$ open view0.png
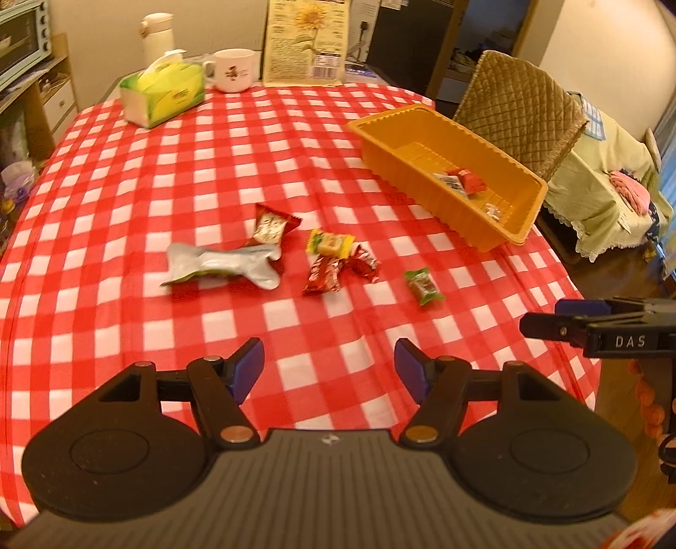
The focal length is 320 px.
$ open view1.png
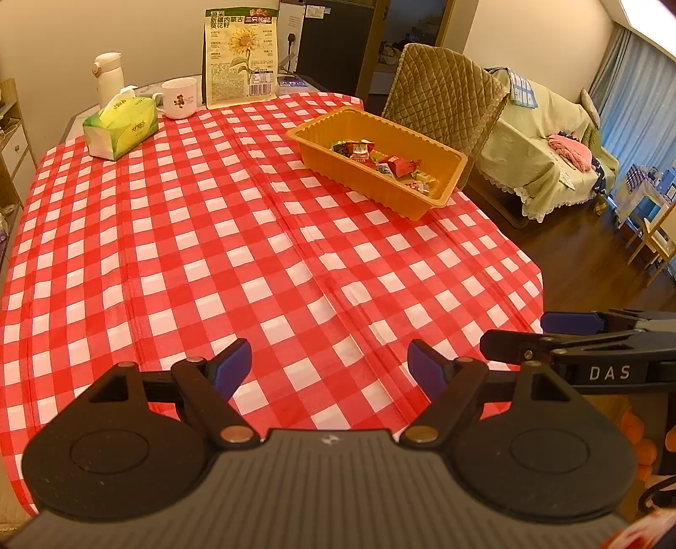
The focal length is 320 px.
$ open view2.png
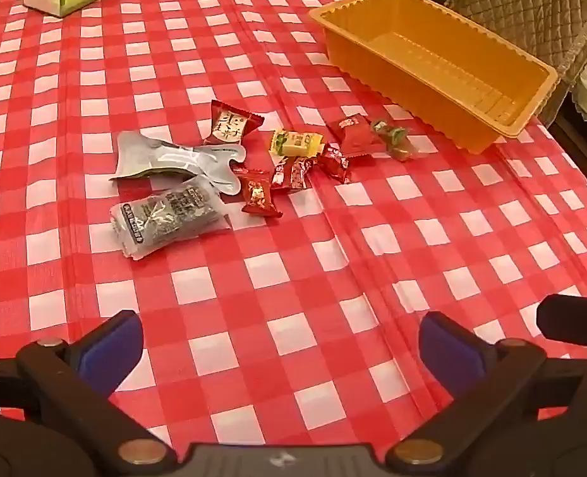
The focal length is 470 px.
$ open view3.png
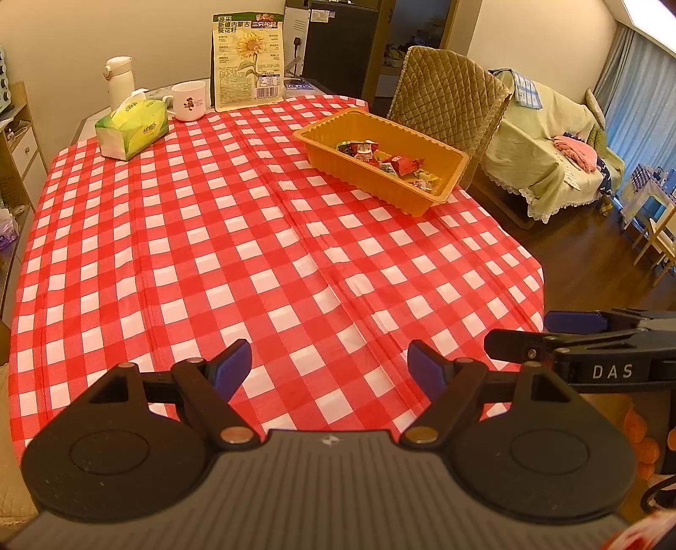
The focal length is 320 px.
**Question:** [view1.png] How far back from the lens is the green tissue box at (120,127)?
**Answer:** Roughly 447 mm from the viewpoint.

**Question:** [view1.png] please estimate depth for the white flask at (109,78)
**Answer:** Estimated at 461 mm.

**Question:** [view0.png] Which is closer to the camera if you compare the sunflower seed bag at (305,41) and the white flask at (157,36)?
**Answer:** the white flask

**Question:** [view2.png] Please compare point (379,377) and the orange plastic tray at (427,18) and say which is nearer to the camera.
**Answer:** Point (379,377) is the nearer one.

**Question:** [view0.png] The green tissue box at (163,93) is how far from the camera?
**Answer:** 411 mm or so.

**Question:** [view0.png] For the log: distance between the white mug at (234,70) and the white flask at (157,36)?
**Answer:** The distance is about 191 mm.

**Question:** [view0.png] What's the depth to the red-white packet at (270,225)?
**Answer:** The camera is 303 mm from the red-white packet at (270,225).

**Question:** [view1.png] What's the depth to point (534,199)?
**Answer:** Roughly 1668 mm from the viewpoint.

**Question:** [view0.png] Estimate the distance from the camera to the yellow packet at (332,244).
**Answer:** I'd estimate 323 mm.

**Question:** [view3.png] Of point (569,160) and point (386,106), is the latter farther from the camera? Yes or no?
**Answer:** yes

